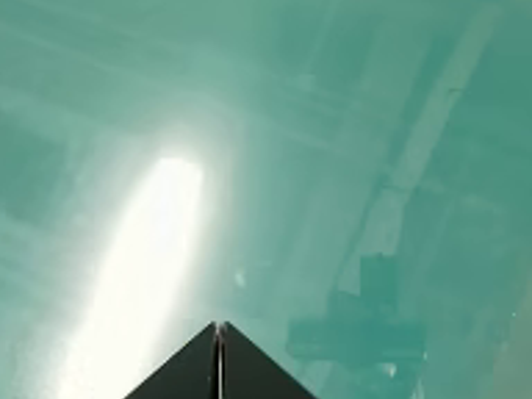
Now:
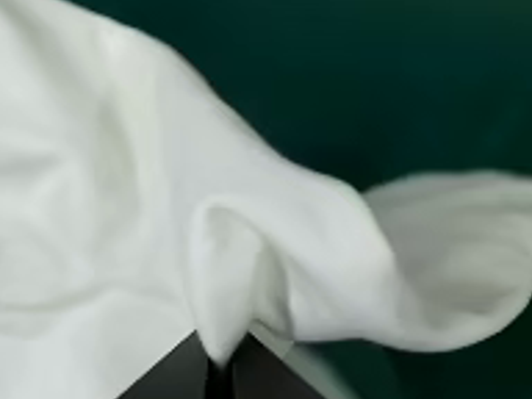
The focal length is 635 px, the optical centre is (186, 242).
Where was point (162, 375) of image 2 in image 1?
on the gripper
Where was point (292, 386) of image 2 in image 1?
on the gripper
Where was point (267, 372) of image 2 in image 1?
on the gripper
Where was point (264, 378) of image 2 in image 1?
on the gripper
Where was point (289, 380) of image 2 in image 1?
on the gripper
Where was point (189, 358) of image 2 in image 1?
on the gripper
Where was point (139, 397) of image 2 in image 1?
on the gripper
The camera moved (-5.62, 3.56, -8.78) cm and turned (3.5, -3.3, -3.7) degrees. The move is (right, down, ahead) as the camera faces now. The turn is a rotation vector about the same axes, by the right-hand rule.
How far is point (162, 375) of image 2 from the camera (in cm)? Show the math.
In image 1: it moves with the camera, so can't triangulate
Depth by eye ≈ 13.0 cm
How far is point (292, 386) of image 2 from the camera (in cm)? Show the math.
In image 1: it moves with the camera, so can't triangulate
Depth by eye ≈ 12.4 cm
